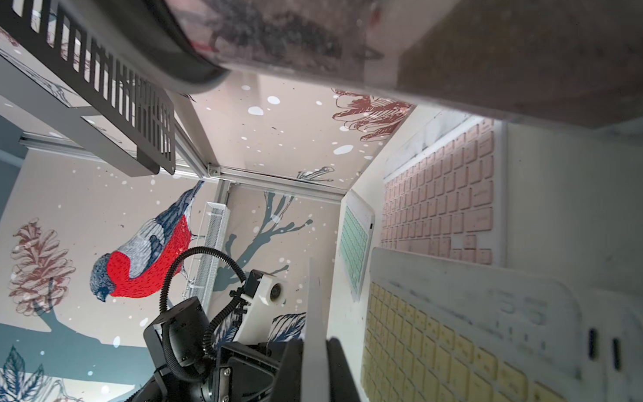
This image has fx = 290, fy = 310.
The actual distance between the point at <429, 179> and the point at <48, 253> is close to 101.5 centimetres.
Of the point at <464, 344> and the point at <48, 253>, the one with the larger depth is the point at <48, 253>.
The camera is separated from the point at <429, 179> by 29.3 centimetres.
